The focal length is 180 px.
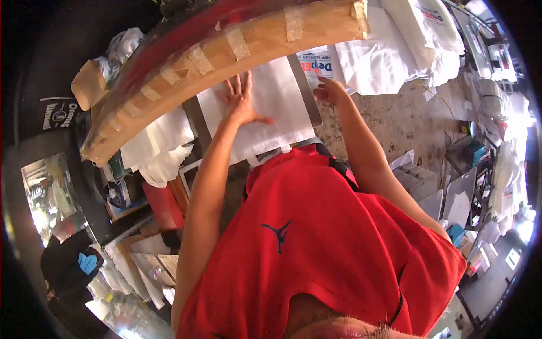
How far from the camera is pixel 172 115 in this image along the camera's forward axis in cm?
57.0

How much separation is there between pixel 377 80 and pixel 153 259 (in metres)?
1.590

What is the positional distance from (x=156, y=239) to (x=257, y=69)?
157.9 cm

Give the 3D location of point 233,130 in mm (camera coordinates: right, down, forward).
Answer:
(-94, -88, 417)

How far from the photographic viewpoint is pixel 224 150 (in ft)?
1.306

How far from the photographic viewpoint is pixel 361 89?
541mm

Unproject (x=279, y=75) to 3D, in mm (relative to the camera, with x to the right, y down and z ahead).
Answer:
(22, -261, 456)

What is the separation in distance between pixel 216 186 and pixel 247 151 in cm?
20.2

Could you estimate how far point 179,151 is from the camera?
2.198 feet

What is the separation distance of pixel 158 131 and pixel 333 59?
68.0 centimetres

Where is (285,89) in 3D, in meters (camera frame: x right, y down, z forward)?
(0.039, -0.218, 0.469)

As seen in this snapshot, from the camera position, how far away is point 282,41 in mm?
109

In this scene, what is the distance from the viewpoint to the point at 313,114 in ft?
1.579

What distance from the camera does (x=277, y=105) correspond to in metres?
0.491

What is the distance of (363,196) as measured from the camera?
9.25 inches

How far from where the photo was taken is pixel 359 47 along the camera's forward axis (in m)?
0.484
